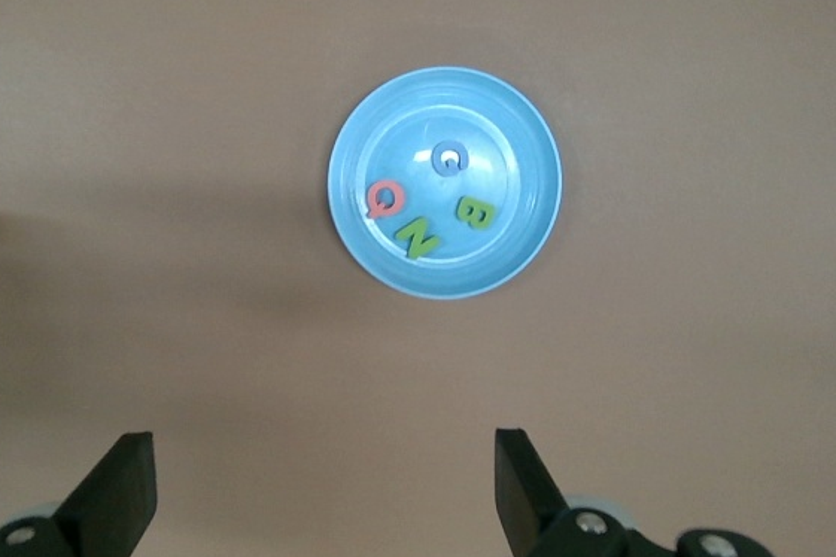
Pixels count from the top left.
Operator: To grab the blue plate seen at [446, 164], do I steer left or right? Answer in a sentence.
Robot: In the photo, the blue plate seen at [446, 164] is found to the right of the gripper.
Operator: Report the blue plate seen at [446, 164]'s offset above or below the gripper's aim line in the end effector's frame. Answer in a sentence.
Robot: The up/down offset of the blue plate seen at [446, 164] from the tool axis, in the tool frame, is 3.0 inches up.
